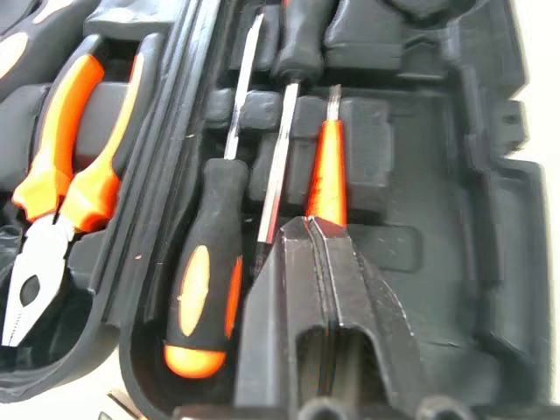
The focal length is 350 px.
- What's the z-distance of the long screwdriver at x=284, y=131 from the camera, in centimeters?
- Approximately 15.2 centimeters
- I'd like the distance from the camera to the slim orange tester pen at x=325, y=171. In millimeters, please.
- Approximately 140 millimeters
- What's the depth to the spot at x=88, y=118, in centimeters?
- Approximately 16.6 centimeters
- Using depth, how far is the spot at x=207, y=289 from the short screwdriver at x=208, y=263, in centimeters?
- Approximately 0.9 centimeters
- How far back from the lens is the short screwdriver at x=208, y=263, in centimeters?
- Approximately 12.8 centimeters
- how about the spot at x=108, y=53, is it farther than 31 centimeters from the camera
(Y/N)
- N
